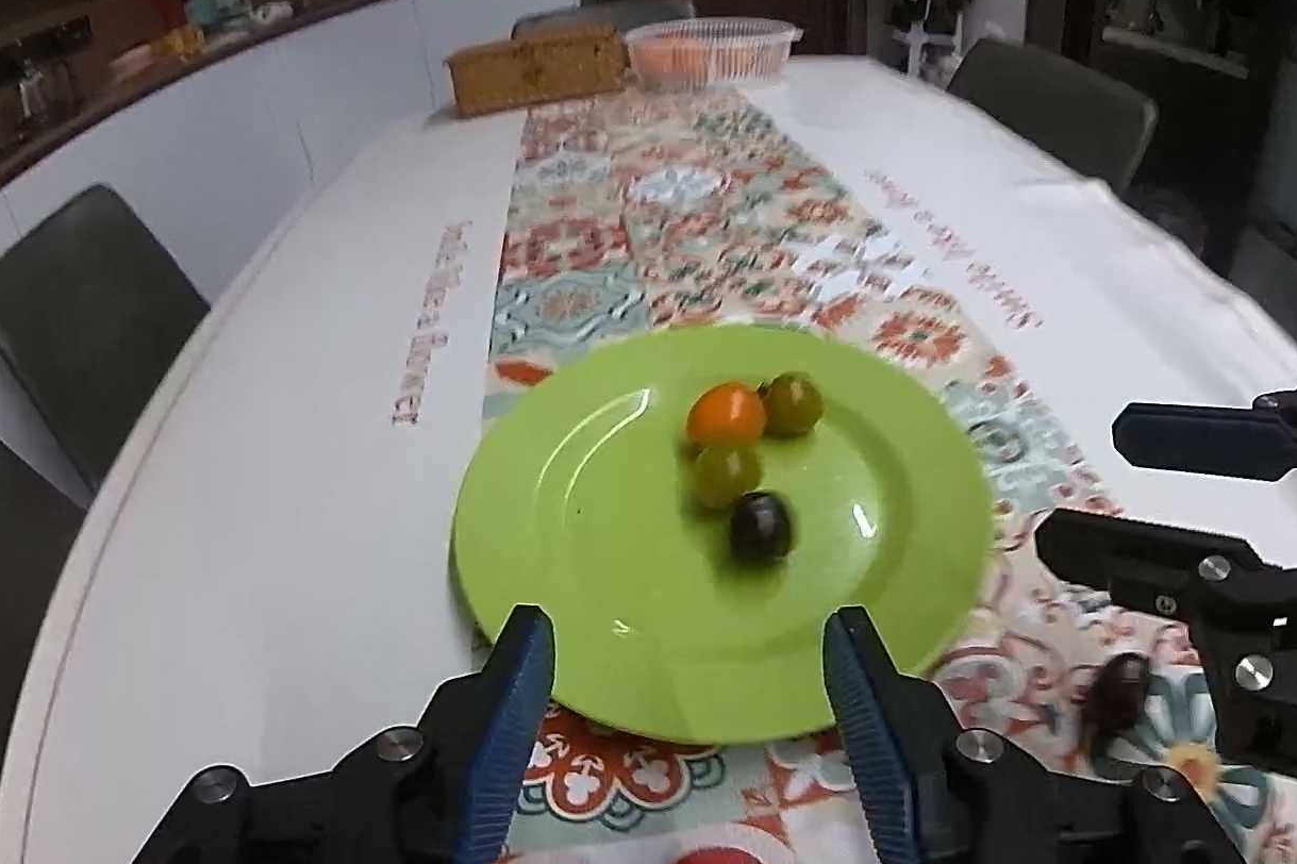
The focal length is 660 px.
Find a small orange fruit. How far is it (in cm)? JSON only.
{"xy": [728, 416], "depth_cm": 27.8}
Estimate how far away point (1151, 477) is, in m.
0.271
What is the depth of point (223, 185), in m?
1.102
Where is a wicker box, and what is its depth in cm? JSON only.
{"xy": [580, 61], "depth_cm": 80.3}
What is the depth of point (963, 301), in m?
0.386
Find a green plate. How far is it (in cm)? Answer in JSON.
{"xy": [580, 521], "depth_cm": 26.9}
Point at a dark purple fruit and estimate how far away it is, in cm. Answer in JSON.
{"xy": [763, 531], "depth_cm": 23.4}
